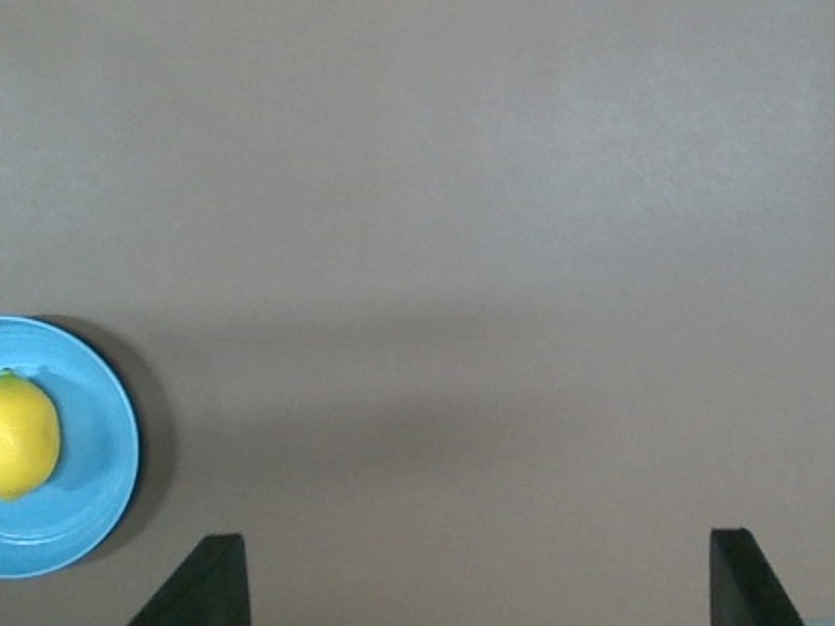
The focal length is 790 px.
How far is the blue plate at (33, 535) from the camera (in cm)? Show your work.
Actual size: about 19.6 cm
Edges: (8, 318), (8, 576)
Apparent size = 576 - 318 = 258 px
Distance from the camera = focal length * actual size / apparent size = 790 * 19.6 / 258 = 60.0 cm
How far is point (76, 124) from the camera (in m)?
0.60
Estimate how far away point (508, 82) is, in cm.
59.5
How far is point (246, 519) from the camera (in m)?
0.61
